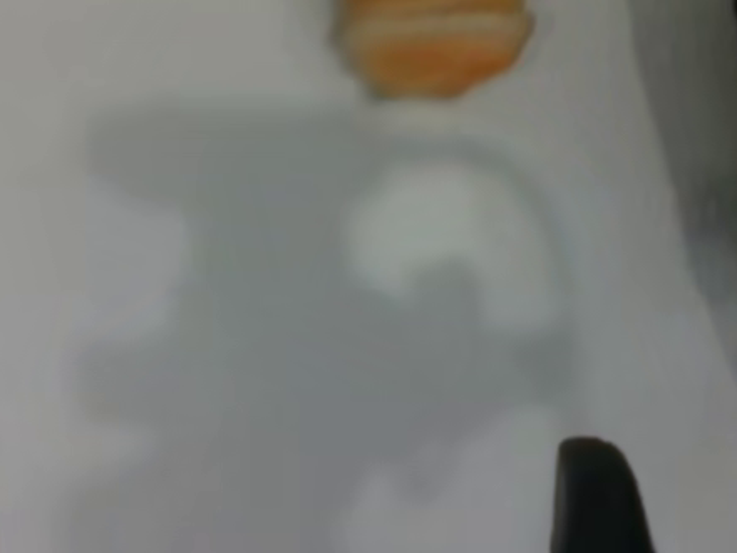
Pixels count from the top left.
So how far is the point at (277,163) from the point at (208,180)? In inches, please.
About 0.9 in, straight-line.
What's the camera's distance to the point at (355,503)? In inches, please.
Maybe 13.6 in.
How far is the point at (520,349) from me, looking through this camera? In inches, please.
Looks like 13.6 in.
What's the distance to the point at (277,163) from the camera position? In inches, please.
Roughly 13.3 in from the viewpoint.
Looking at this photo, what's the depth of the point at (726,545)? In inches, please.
The depth is 14.0 in.
